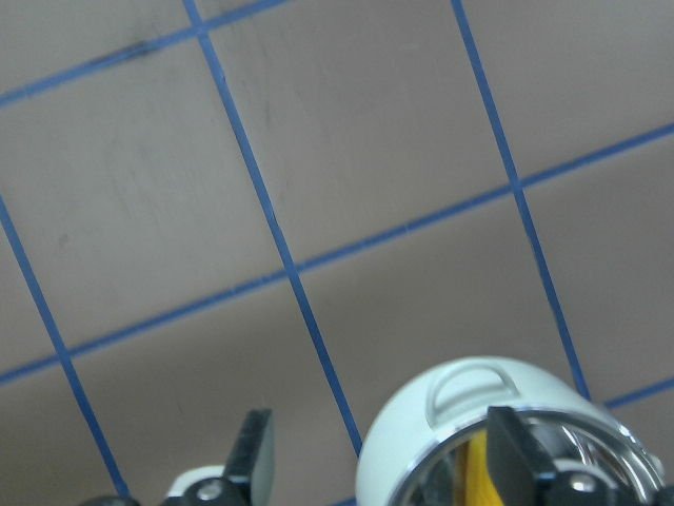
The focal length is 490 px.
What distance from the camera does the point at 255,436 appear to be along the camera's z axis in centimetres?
13.3

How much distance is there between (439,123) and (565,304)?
0.730 ft

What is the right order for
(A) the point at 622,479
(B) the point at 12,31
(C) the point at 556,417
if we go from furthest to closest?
(B) the point at 12,31 → (A) the point at 622,479 → (C) the point at 556,417

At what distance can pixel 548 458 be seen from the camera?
0.393ft

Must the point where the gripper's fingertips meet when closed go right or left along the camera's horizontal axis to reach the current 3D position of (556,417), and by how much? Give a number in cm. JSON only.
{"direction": "right", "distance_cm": 14.9}

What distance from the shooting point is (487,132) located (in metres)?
0.478

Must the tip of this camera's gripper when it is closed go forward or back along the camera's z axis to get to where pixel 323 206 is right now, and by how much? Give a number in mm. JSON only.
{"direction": "forward", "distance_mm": 315}

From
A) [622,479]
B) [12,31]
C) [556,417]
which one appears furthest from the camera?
[12,31]

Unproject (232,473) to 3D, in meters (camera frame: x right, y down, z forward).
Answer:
(-0.026, 0.052, 0.115)

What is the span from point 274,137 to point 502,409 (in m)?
0.374

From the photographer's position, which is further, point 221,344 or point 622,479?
point 221,344

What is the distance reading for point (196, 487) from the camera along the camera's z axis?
107 mm

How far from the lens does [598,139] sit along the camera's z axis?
0.484 metres

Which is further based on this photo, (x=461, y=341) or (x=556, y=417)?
(x=461, y=341)

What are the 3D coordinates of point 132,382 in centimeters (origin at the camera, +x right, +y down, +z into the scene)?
(-20.7, 12.8, 48.0)

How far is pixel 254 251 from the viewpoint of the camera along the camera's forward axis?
1.560 feet

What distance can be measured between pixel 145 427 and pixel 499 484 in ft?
1.416

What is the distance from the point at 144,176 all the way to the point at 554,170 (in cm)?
40.0

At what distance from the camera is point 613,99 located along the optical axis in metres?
0.481

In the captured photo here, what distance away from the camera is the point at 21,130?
45.5cm

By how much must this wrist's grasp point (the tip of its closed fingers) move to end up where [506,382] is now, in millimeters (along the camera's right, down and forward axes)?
(113, 40, 210)

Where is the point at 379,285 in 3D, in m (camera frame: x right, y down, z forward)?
(0.038, 0.033, 0.485)

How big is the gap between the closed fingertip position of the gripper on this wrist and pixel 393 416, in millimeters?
258

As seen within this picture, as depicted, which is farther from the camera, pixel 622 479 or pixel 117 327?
pixel 117 327

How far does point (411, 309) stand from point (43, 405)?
1.230 feet

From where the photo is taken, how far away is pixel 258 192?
47.1 cm

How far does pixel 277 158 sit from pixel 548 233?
0.279 meters
